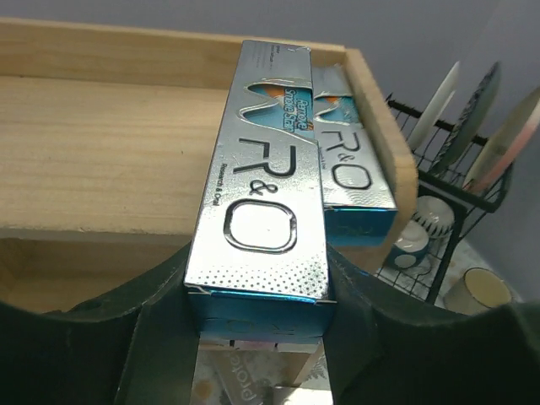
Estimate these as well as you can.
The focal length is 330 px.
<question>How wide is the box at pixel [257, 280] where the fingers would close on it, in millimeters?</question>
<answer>48mm.</answer>
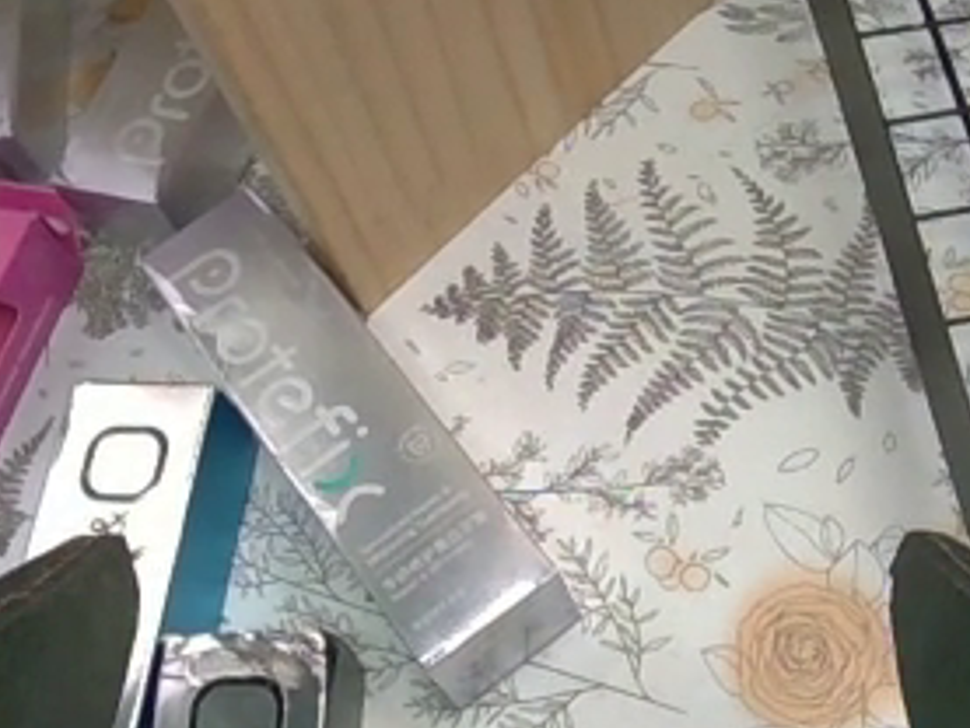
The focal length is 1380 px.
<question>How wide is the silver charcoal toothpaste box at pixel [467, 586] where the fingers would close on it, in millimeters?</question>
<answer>41mm.</answer>
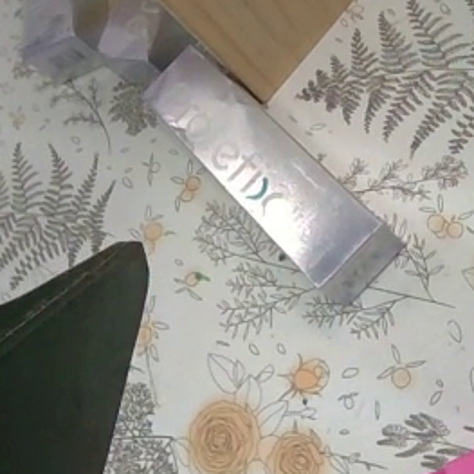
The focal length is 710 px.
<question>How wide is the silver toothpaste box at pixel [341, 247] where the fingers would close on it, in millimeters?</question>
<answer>42mm.</answer>
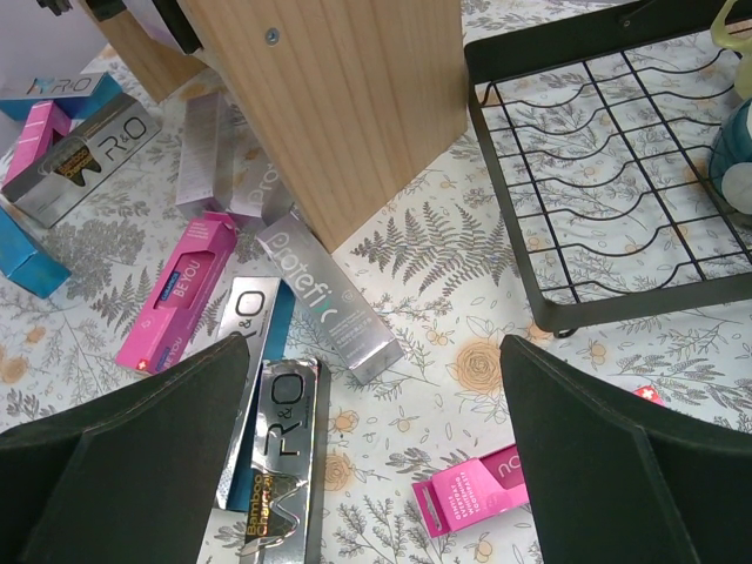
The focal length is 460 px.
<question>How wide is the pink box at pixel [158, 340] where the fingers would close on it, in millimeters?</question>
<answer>47mm.</answer>
